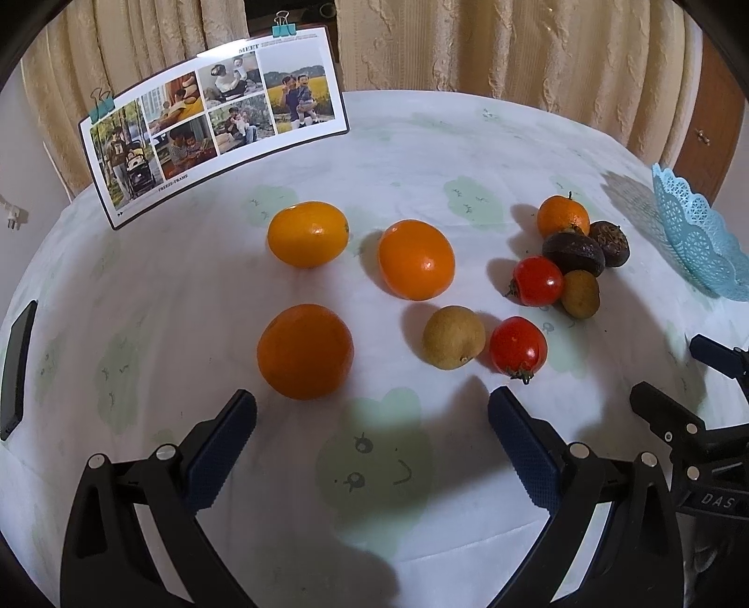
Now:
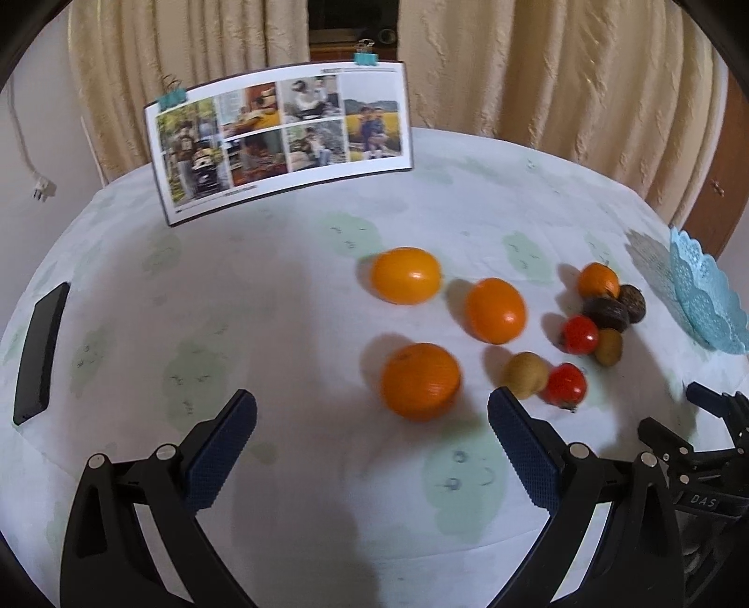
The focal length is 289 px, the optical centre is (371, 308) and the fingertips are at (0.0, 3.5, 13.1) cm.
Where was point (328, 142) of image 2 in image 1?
[253, 119]
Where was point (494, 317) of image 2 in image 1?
[406, 266]
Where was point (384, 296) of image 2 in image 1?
[285, 261]
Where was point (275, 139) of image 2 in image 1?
[199, 125]
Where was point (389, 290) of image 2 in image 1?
[286, 252]
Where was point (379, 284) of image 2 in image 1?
[275, 247]
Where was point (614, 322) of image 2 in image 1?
[584, 262]
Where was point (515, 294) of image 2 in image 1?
[438, 237]
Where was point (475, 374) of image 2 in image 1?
[388, 341]
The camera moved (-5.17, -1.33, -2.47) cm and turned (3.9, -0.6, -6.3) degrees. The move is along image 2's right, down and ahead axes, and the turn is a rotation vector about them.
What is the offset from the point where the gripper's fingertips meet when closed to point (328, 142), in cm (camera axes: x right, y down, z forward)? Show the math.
Match in image 1: (253, 119)
Lens distortion: too large to triangulate
Estimated depth ≈ 27.2 cm
Right of the camera ≈ -4.6 cm
Down from the camera ≈ -17.9 cm
From the fingertips = (right, down, depth) - fingertips = (-4.6, -17.9, 27.2) - (0.0, 3.5, 13.1) = (-4.6, -21.4, 14.1) cm
Would the fingertips close on that exact spot? no
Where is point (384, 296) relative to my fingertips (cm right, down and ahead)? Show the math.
Match in image 1: (285, 261)
Lens distortion: small
Without the rotation = (285, 261) rotated by (-3.9, 0.6, 6.3) degrees = (294, 272)
Disparity in x = 294 - 384 = -90 px
Pixels from centre = 294 - 371 = -77 px
Depth = (focal length × move right - pixels from centre × move ahead) / disparity = (289 × (-5.17) - (-77) × (-2.47)) / (-90) = (-1494.13 - 190.19) / (-90) = -1684.32 / (-90) = 18.7 cm
Right of the camera = (x - centre x) × depth / focal length = (384 - 371) × 18.7 / 289 = 0.8 cm
Down from the camera = (y - centre y) × depth / focal length = (296 - 308) × 18.7 / 289 = -0.8 cm
From the fingertips = (right, down, depth) - fingertips = (0.8, -0.8, 18.7) - (0.0, 3.5, 13.1) = (0.8, -4.3, 5.6) cm
Would the fingertips close on that exact spot? no
